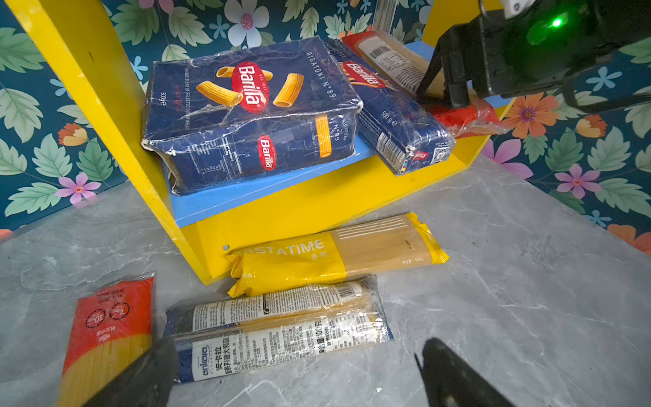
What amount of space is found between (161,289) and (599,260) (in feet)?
2.112

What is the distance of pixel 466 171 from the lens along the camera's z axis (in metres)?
0.519

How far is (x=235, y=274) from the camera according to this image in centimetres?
31.7

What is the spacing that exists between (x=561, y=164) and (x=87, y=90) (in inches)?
27.44

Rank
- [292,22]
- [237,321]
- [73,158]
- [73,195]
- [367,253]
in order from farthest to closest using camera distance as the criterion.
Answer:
[292,22] → [73,195] → [73,158] → [367,253] → [237,321]

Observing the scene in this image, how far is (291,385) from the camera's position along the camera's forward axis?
0.285m

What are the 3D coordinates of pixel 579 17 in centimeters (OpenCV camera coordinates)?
(16.7, -11.5, 18.9)

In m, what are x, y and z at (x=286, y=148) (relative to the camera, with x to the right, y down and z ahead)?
(-0.040, -0.049, 0.243)

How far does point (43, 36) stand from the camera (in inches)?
4.46

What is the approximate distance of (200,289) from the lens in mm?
338

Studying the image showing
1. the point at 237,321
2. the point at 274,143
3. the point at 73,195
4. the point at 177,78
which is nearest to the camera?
the point at 274,143

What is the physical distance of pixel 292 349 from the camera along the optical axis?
285mm

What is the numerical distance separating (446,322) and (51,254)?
1.888 ft

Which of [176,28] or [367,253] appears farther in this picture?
[176,28]

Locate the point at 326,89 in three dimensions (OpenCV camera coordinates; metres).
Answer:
(-0.001, -0.109, 0.263)

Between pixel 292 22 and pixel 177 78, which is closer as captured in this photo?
pixel 177 78

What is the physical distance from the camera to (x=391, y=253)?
36.2 centimetres

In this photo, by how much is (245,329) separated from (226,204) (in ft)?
0.457

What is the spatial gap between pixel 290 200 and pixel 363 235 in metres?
0.135

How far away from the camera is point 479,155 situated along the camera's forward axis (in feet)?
1.803

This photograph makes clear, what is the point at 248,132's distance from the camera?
219 mm

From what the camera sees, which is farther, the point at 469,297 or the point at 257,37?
the point at 257,37

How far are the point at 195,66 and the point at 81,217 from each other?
32.5 cm
